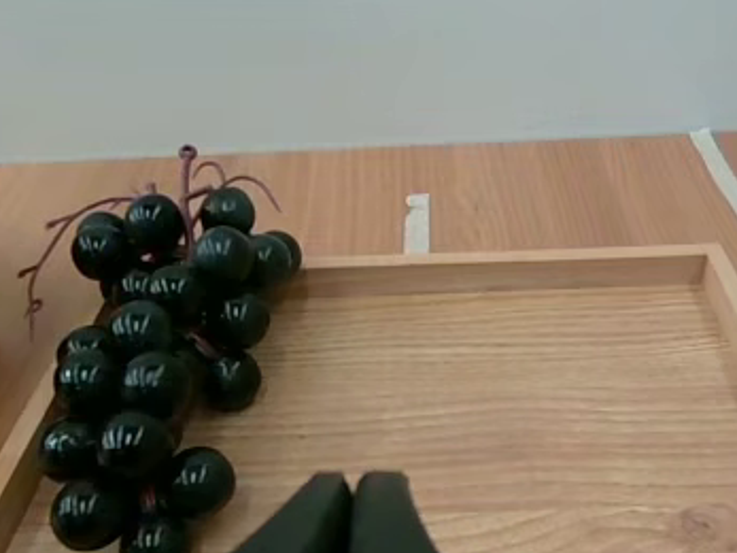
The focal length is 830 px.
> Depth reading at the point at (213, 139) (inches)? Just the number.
19.1
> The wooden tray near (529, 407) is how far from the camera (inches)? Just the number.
11.2
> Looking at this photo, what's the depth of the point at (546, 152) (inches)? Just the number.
18.0
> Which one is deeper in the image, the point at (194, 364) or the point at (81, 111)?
point at (81, 111)
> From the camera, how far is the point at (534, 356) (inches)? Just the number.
12.1
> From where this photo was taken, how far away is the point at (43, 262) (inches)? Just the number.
16.1
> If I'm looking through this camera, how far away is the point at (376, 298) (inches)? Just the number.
13.6
